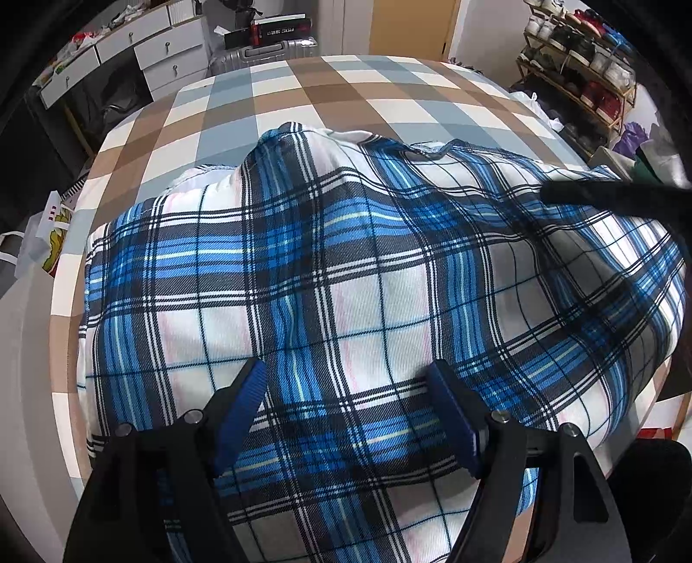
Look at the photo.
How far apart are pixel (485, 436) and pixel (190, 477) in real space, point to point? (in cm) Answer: 8.0
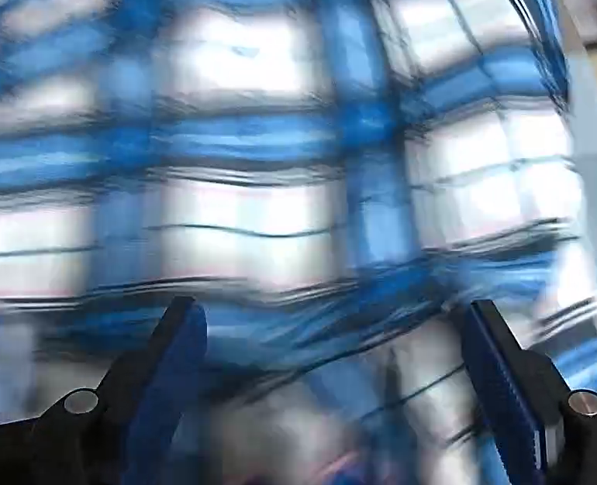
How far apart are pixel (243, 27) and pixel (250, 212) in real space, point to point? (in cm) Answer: 9.0
